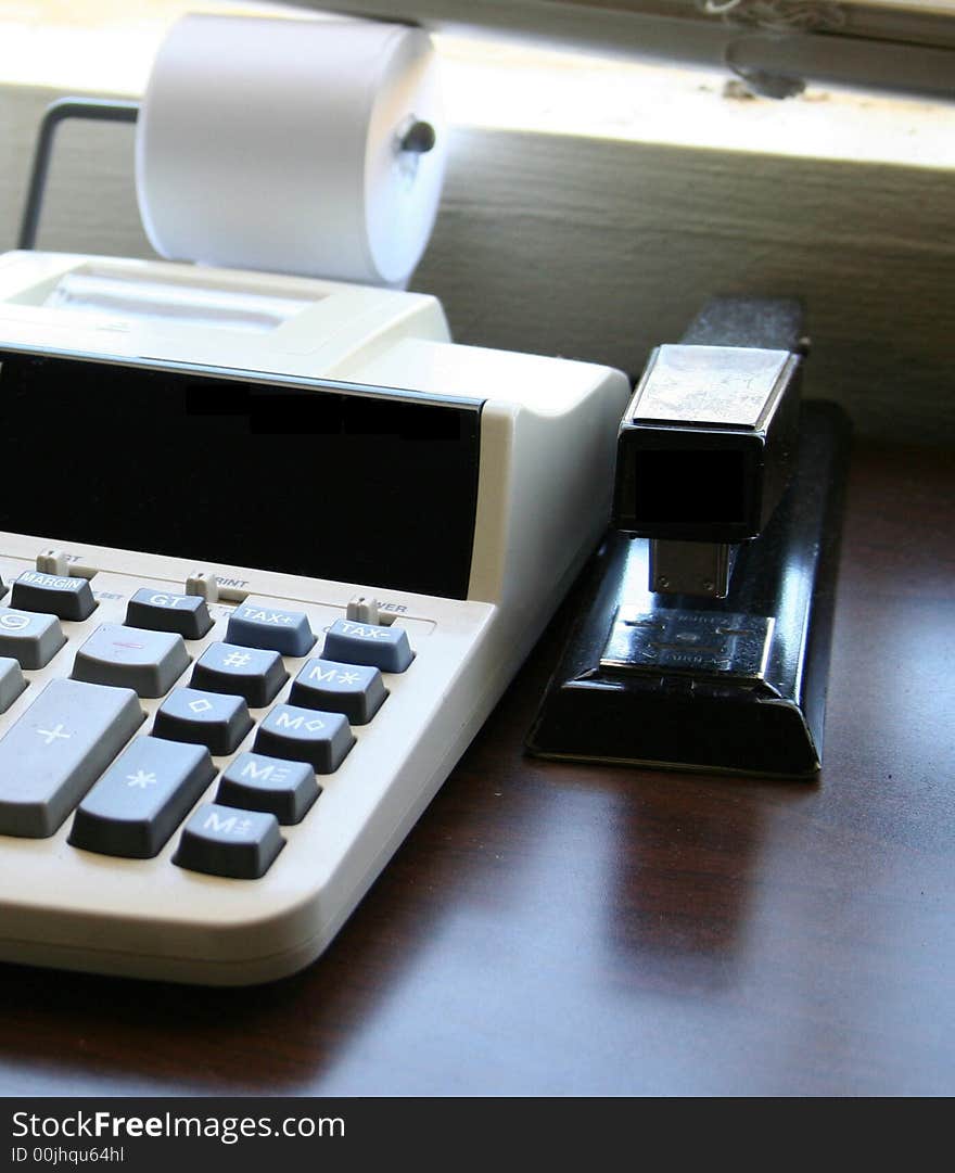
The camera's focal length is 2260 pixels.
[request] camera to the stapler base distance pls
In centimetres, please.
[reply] 45.1 centimetres
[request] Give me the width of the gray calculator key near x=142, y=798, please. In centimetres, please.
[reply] 1.6 centimetres
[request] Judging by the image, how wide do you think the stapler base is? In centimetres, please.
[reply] 6.0 centimetres
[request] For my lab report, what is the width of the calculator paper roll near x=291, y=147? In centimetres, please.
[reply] 6.2 centimetres
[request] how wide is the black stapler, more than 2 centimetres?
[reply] yes
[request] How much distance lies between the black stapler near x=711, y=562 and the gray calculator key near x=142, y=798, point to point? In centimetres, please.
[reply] 12.9 centimetres
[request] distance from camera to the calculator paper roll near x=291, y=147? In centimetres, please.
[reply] 55.2 centimetres
